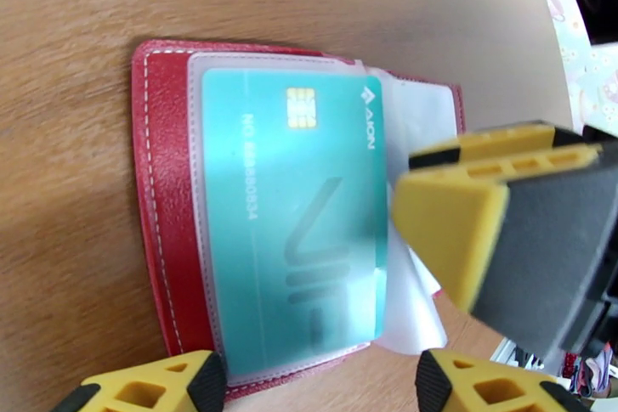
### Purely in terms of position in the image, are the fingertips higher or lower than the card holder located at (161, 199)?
lower

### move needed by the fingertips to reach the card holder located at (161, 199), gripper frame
0.041 m left; 0.044 m up; 0.012 m forward

